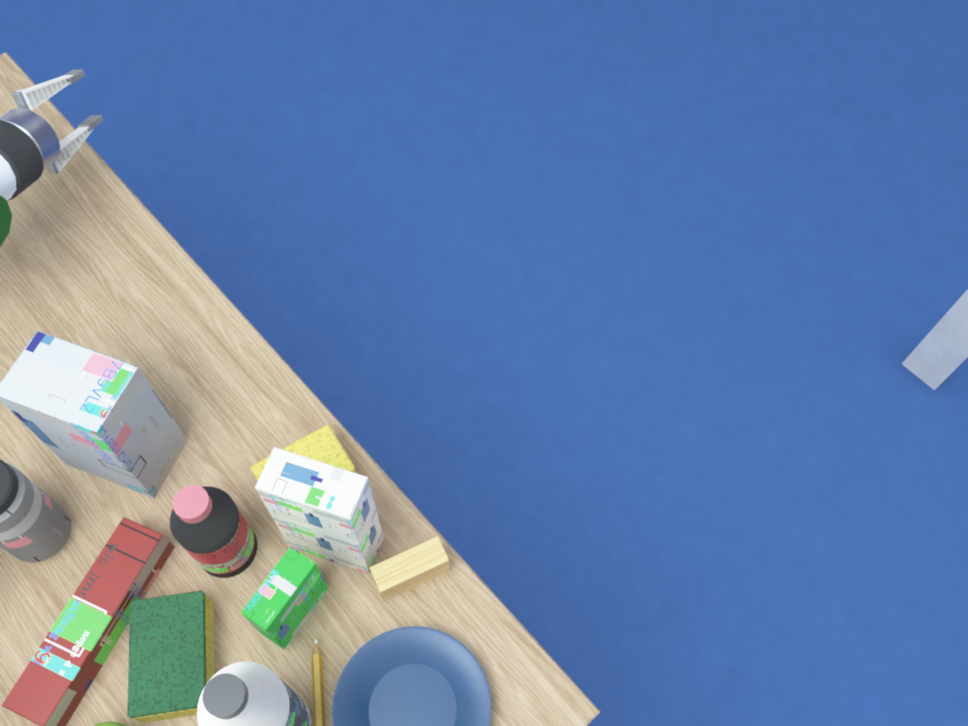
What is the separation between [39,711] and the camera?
79.4 cm

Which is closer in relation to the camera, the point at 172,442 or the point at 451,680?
the point at 451,680

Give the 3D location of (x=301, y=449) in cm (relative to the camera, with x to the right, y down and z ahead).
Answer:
(-18.2, 8.6, 91.9)

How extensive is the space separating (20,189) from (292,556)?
47.2 cm

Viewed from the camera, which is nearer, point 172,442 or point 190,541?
point 190,541

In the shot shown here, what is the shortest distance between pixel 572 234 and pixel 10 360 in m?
1.328

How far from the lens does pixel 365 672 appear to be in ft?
2.766

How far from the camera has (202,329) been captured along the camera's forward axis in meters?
1.022

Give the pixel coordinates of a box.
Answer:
[322,509]

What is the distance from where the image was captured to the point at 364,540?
826mm

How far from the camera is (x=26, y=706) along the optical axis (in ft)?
2.613

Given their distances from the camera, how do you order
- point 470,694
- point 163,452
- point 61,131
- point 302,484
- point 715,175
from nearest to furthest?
point 302,484
point 470,694
point 163,452
point 61,131
point 715,175

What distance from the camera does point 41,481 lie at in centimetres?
93.6

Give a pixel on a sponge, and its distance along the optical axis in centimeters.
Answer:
(169, 655), 82.0 centimeters

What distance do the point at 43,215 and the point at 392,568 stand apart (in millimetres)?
614

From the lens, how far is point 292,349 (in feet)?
6.340

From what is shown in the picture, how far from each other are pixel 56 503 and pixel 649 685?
1.110m

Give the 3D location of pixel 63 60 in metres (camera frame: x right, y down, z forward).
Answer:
(-1.052, -0.756, 2.308)

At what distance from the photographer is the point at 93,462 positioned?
0.889m
